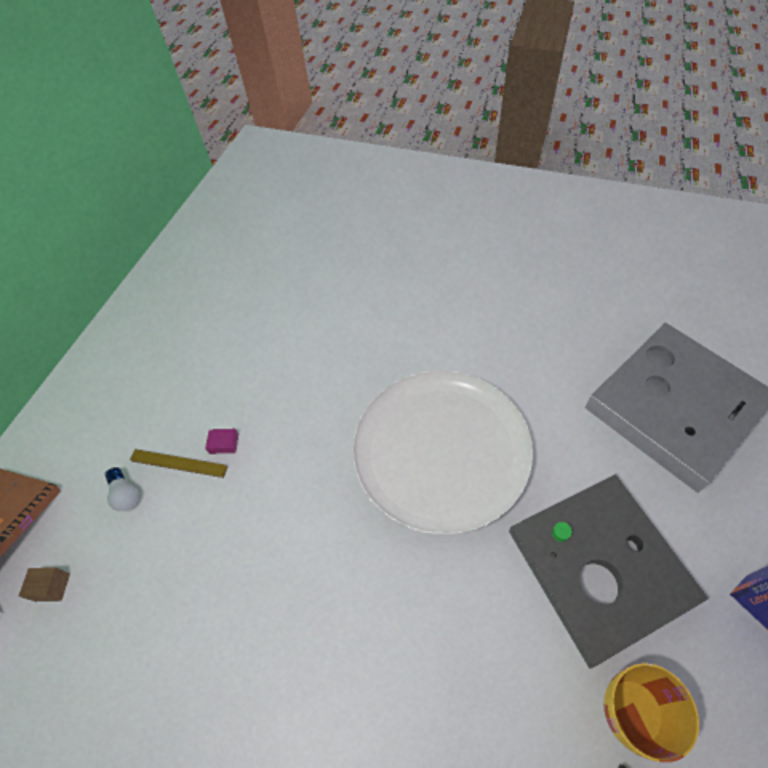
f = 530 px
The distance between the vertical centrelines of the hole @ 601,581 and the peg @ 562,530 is 1.8 inches.
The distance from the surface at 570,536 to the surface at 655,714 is 5.1 inches.
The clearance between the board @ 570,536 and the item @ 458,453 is 0.4 inches.
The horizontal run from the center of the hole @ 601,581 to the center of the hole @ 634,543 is 1.7 inches.
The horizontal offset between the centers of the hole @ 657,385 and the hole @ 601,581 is 7.6 inches.
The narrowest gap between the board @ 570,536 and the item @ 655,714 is 0.5 inches.
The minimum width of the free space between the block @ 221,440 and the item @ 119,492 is 2.6 inches.
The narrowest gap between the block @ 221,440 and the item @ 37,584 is 5.6 inches.
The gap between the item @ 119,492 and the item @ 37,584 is 2.2 inches.
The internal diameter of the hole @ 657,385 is 0.9 inches.
